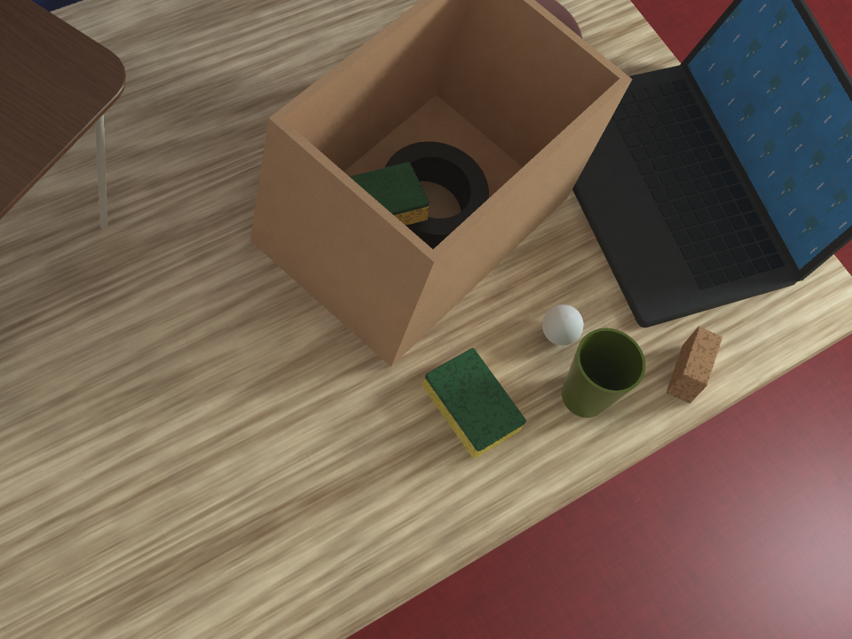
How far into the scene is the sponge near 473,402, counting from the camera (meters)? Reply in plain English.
1.30 meters, roughly.
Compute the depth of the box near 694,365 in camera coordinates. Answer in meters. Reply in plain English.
I'd estimate 1.34 meters.
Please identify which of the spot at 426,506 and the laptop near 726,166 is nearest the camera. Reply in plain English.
It's the spot at 426,506.
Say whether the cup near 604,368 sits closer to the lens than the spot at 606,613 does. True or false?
true
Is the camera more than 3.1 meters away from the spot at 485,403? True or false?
false
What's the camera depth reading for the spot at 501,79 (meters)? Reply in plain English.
Depth: 1.39 meters.
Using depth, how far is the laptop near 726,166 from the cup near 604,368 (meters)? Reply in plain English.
Roughly 0.33 meters in a straight line.
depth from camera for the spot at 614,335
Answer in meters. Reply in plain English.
Roughly 1.30 meters from the viewpoint.
